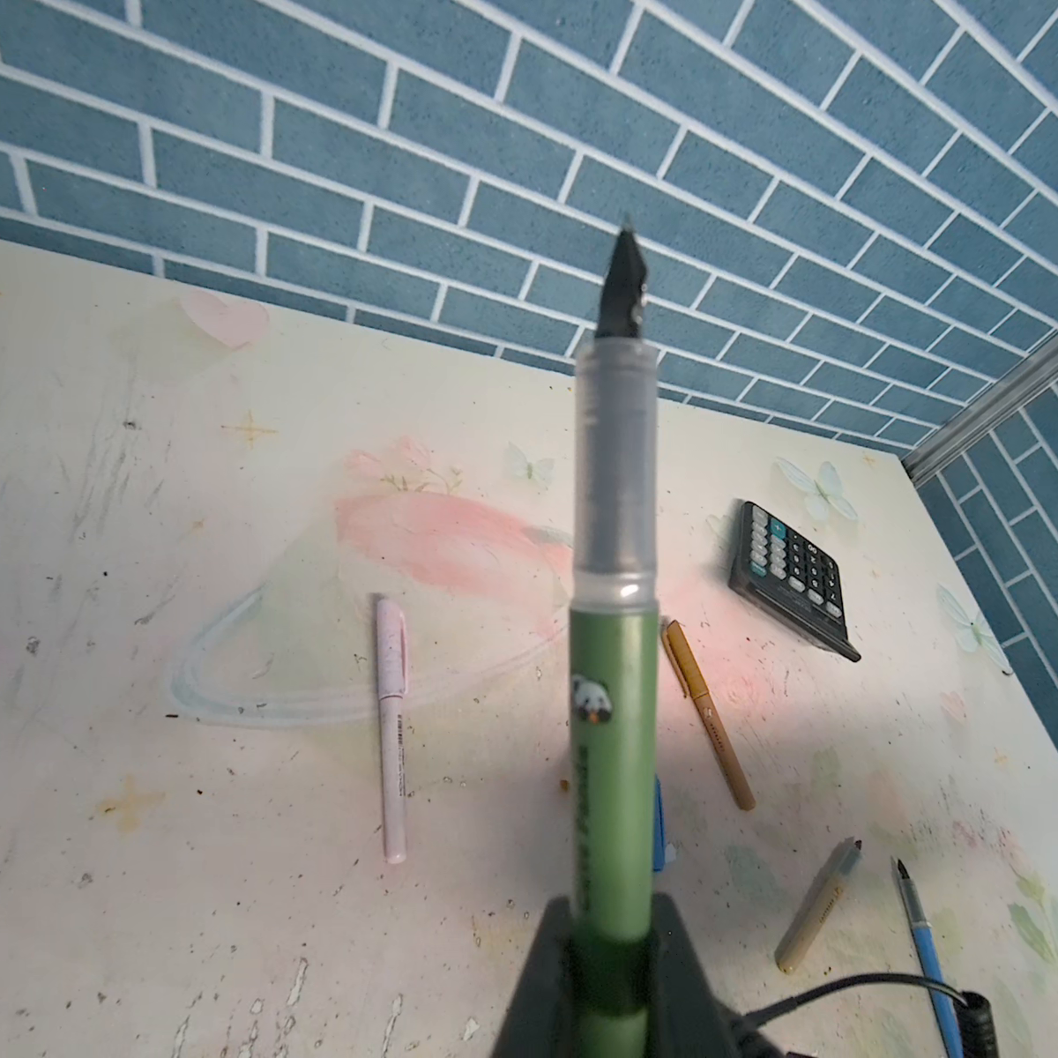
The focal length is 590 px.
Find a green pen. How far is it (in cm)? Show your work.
Pixel: (612, 733)
Edge pixels: (569, 644), (658, 644)
Apparent size = 658 - 569 = 89 px
Real size ≈ 1.1 cm
Distance = focal length * real size / apparent size = 590 * 1.1 / 89 = 7.3 cm
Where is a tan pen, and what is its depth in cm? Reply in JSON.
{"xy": [816, 906], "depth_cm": 40.2}
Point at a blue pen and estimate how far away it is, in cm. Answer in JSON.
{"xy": [922, 944], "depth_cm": 43.2}
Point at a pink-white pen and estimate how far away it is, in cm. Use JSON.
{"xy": [393, 733], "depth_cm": 32.6}
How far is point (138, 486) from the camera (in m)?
0.33
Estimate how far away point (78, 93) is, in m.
0.32
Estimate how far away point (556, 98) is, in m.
0.38
